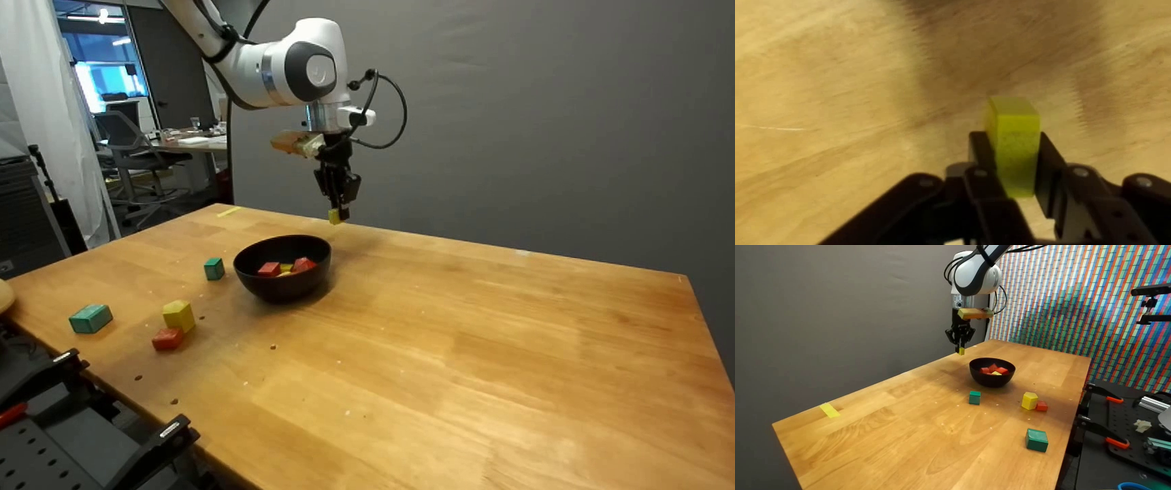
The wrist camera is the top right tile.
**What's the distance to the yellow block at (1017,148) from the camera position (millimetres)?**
152 millimetres

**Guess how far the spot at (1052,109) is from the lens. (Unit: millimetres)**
247 millimetres

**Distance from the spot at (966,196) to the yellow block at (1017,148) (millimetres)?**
43 millimetres

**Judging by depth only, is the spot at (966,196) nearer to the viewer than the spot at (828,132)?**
yes

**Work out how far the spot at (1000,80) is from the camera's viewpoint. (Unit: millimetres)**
238 millimetres

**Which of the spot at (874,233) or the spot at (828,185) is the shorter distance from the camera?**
the spot at (874,233)

